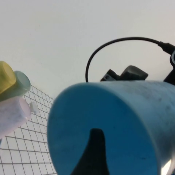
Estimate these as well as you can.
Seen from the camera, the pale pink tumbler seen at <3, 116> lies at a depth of 41.7 cm.
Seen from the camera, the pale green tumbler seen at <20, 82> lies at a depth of 46.6 cm.
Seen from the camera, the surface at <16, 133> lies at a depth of 65.3 cm.
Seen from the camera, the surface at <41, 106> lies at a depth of 88.1 cm.
